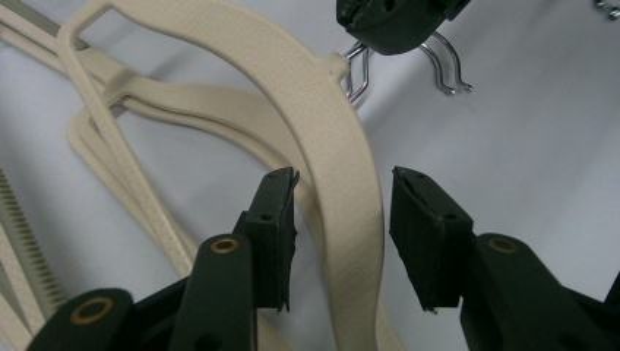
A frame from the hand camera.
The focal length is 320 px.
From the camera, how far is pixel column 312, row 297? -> Approximately 4.8 in.
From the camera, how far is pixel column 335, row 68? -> Approximately 3.8 in.
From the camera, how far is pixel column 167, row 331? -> Approximately 2.3 in.
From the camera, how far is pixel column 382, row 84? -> Approximately 6.0 in.
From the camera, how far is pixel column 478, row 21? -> Approximately 6.6 in.
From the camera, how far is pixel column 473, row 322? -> Approximately 2.6 in.
